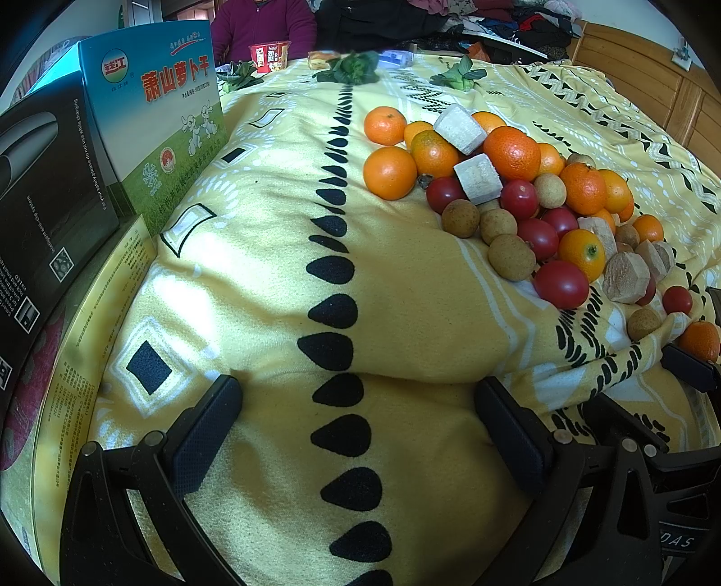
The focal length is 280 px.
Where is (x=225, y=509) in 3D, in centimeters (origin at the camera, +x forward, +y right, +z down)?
(5.8, -4.0, 6.2)

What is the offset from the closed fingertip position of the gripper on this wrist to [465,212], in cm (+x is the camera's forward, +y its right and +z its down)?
(1.1, 5.9, -8.4)

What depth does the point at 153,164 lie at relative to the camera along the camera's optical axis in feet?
0.426

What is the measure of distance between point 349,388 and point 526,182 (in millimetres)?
150

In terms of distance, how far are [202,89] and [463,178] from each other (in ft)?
0.764

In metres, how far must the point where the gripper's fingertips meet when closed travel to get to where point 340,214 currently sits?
0.080

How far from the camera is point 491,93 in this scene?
0.407 meters

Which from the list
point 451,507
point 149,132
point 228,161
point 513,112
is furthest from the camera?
point 513,112

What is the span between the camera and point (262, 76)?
1.792ft

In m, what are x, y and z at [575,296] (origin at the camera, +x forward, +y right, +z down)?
(0.108, 0.107, -0.002)

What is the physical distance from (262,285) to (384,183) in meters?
0.101

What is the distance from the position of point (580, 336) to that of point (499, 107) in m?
0.414

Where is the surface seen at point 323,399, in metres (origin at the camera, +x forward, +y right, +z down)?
(0.085, -0.012, 0.032)

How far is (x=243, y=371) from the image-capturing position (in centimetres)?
9.2

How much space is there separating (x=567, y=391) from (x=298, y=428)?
106 mm

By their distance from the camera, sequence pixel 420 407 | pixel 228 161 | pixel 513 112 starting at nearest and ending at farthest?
pixel 420 407 → pixel 228 161 → pixel 513 112

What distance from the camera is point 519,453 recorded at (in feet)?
0.204

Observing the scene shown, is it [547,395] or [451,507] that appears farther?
[547,395]

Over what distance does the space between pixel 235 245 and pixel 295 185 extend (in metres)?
0.059

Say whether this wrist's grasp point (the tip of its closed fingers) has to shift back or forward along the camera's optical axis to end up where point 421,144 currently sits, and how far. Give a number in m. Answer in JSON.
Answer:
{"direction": "forward", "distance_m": 0.029}

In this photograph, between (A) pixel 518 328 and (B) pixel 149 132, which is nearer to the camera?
(A) pixel 518 328

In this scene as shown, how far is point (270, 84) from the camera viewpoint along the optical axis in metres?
0.430

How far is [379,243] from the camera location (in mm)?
131

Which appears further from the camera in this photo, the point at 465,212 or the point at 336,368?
the point at 465,212

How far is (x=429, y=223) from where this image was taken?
6.15 inches

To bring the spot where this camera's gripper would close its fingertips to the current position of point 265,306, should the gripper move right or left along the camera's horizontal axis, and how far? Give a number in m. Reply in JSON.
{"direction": "left", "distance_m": 0.035}

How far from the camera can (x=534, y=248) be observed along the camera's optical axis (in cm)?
13.4
